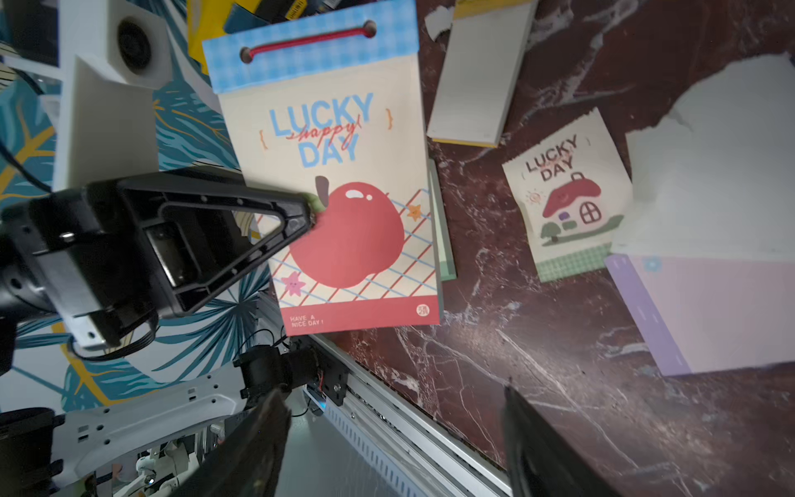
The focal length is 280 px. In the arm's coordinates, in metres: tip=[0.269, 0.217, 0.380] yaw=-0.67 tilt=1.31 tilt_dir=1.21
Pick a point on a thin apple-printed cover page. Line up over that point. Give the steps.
Thin apple-printed cover page: at (327, 133)
Spot straight below the gripper: (640, 464)
Error right in the picture ≈ 0.001 m
Error up in the picture ≈ 0.108 m
Picture right, in the arm's axes = (cos(yaw), sin(yaw)) = (cos(-0.67), sin(-0.67)) = (0.784, -0.621)
Picture up, in the arm's axes = (-sin(yaw), cos(yaw)) = (0.621, 0.784)
Move = error right × picture right + error up × picture up = 0.001 × (0.784, -0.621) + 0.108 × (0.621, 0.784) = (0.068, 0.084) m
Target = tip + move = (0.269, 0.217) + (0.068, 0.084) = (0.337, 0.301) m
Length of the move = √(0.068² + 0.084²) = 0.108 m
Lined up before the move (within 0.02 m)? 0.108 ≥ 0.02, so no
